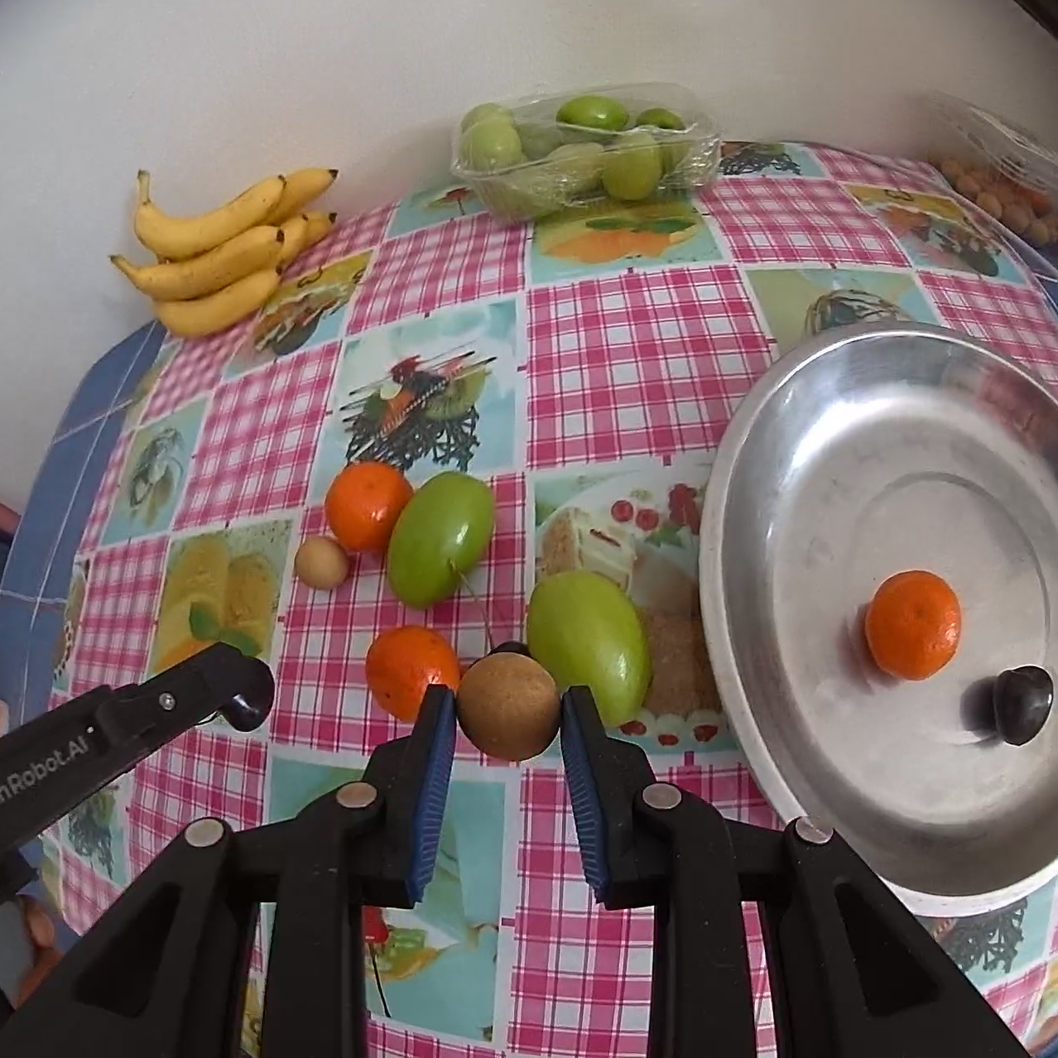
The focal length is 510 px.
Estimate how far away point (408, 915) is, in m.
0.16
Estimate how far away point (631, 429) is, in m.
0.21
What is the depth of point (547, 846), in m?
0.16
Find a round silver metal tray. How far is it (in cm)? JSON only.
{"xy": [886, 450], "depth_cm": 16.9}
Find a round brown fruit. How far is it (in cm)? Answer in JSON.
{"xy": [508, 704], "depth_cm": 11.4}
